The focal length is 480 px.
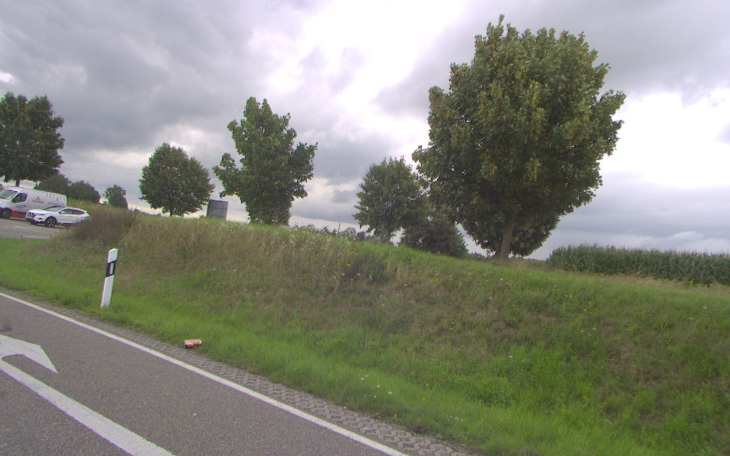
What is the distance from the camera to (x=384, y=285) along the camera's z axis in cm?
923

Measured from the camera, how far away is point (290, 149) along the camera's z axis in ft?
74.9

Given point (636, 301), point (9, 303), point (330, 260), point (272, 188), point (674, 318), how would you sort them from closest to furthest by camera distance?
point (674, 318) < point (636, 301) < point (9, 303) < point (330, 260) < point (272, 188)

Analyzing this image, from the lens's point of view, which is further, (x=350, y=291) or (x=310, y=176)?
(x=310, y=176)

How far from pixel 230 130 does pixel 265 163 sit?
3.12 metres

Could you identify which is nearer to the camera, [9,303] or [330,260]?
[9,303]

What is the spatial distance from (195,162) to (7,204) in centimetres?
2908

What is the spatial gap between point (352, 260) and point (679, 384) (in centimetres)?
595

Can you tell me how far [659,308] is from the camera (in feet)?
22.0

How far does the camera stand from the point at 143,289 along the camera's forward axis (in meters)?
10.8

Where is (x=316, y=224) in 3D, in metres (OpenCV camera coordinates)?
(-1.23, -0.08, 12.13)

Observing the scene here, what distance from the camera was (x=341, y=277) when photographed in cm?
974

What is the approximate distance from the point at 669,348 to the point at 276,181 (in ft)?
54.9

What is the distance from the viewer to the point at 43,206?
36846mm

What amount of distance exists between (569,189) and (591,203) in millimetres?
2784

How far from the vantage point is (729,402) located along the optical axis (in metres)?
5.15

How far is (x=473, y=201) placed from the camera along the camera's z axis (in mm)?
17478

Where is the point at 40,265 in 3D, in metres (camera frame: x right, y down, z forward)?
(-8.93, 1.00, 13.01)

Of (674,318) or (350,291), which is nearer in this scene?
(674,318)

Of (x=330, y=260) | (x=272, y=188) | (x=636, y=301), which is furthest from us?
(x=272, y=188)

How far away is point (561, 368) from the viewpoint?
6.05m

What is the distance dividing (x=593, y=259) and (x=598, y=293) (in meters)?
19.9

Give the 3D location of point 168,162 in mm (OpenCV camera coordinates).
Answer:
(-24883, -7999, 60627)
